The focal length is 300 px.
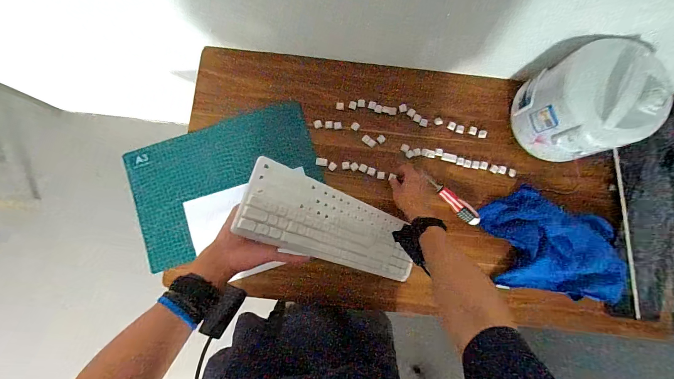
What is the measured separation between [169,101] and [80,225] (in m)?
0.88

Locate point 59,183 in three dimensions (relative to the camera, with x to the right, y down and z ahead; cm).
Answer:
(-151.3, -3.5, 165.1)

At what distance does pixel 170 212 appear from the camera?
28.48 inches

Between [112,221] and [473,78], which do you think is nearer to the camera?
[473,78]

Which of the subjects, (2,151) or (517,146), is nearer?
(517,146)

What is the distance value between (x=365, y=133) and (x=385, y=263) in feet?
1.04

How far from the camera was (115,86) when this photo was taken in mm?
1637

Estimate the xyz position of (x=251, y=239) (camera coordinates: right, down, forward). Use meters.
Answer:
(-0.135, 0.078, 0.475)

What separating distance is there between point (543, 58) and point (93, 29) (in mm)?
1860

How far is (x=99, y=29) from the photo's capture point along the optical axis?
146.6 centimetres

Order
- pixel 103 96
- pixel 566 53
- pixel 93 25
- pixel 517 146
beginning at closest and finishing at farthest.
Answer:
pixel 566 53 → pixel 517 146 → pixel 93 25 → pixel 103 96

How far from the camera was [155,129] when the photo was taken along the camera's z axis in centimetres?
187.4

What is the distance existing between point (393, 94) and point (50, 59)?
1.63 meters

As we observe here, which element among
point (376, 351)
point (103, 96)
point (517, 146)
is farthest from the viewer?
point (103, 96)

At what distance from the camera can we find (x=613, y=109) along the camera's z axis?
1.830 ft

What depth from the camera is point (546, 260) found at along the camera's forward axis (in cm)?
69.2

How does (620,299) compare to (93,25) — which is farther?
(93,25)

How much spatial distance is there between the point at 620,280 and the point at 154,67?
2.16 m

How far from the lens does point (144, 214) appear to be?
71.7 cm

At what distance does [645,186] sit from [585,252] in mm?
221

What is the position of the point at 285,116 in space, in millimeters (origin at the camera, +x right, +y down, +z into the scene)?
(-127, -179, 744)

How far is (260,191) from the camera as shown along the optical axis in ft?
1.56

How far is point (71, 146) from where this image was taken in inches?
65.91
